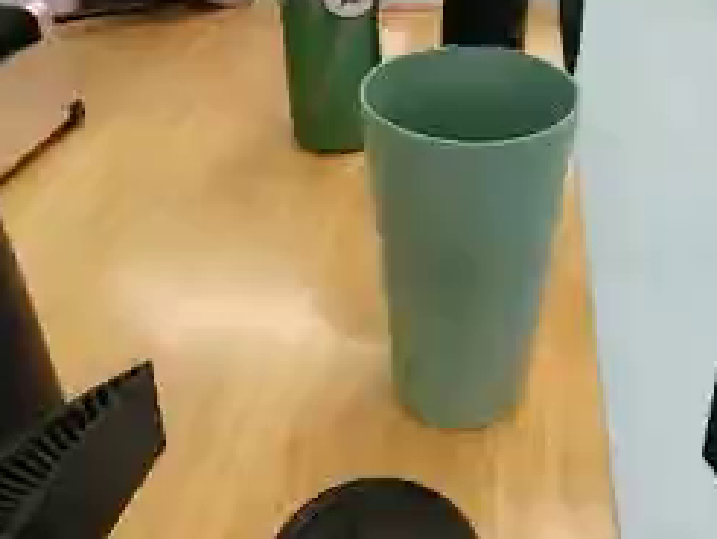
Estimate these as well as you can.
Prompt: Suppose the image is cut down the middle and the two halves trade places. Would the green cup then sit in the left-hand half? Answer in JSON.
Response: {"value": "yes"}

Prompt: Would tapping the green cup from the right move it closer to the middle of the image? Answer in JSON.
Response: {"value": "yes"}

